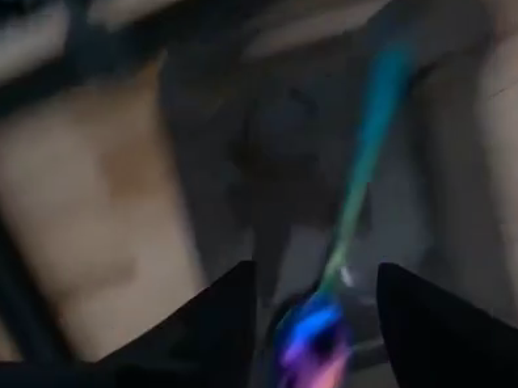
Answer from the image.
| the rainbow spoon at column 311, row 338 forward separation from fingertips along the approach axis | 10 cm |
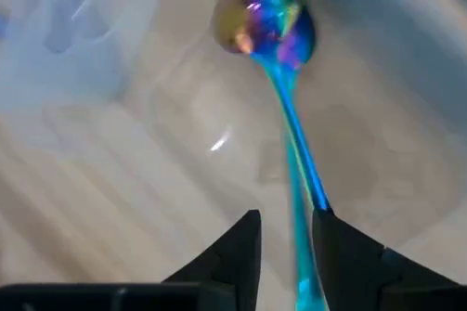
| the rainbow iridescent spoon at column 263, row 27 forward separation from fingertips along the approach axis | 6 cm |
